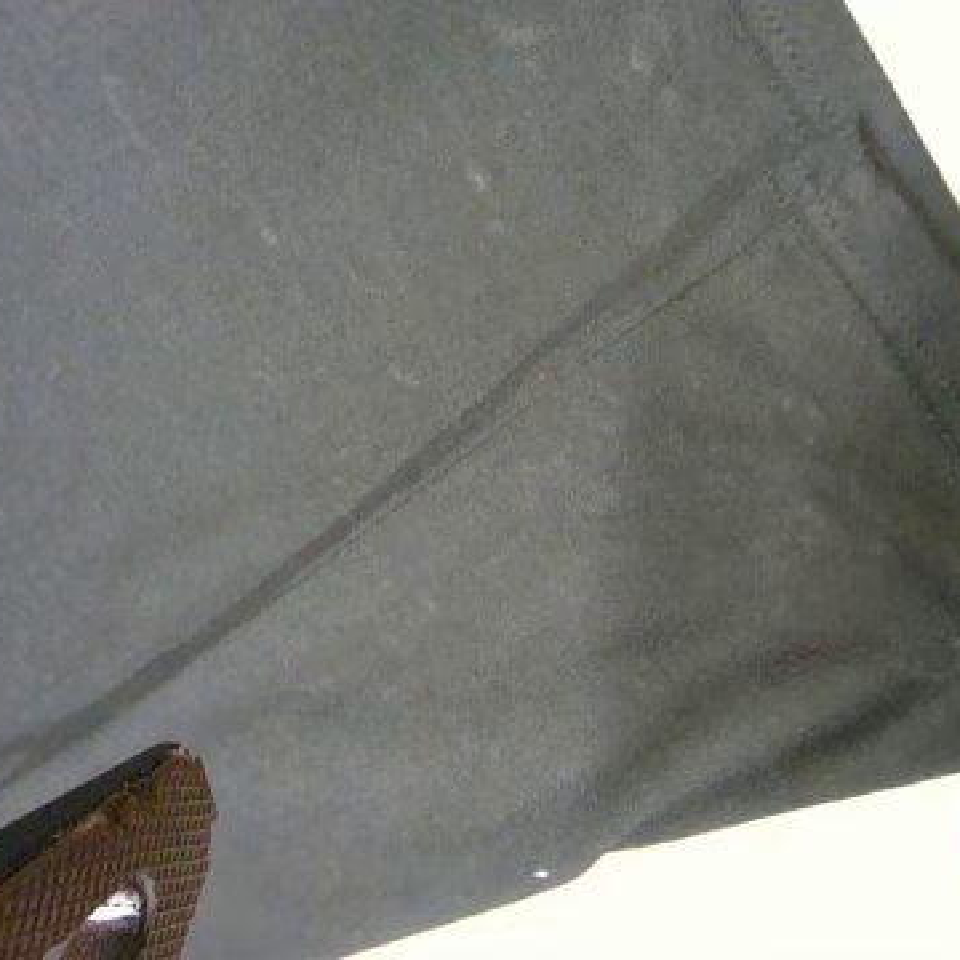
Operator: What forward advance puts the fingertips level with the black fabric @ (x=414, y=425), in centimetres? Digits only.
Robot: 13
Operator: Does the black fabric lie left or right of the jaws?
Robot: left
